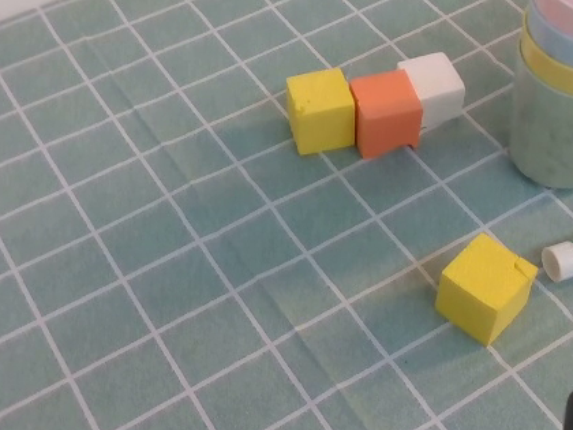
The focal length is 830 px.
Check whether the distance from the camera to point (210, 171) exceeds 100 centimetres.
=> no
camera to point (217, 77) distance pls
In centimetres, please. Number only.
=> 55.8
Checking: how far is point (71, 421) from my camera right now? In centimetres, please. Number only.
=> 40.9
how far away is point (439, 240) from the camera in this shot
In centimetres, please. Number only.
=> 46.7
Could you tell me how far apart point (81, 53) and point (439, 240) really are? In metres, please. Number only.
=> 0.281
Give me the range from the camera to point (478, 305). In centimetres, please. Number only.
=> 40.6
